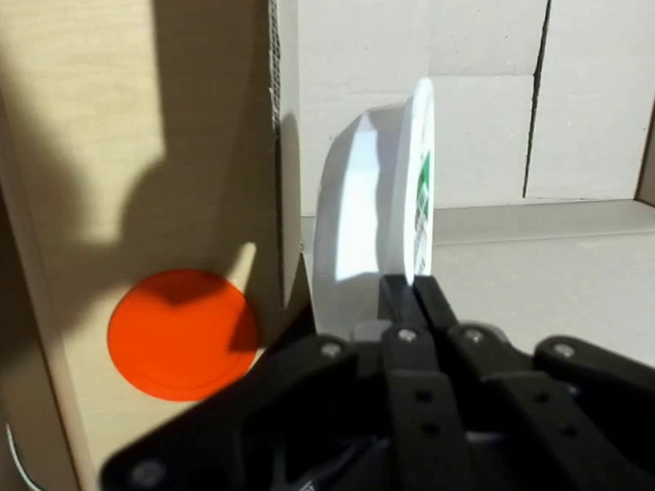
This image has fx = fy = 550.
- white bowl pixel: (368, 199)
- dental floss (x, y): Not visible.
